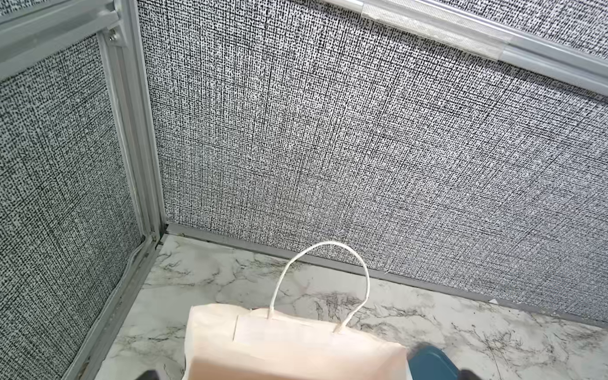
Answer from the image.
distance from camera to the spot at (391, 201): 58 cm.
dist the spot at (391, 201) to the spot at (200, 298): 40 cm.
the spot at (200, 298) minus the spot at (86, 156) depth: 11 cm.
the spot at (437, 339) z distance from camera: 58 cm.
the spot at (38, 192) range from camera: 34 cm.
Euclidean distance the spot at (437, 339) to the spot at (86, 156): 69 cm.
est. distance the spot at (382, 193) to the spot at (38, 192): 52 cm.
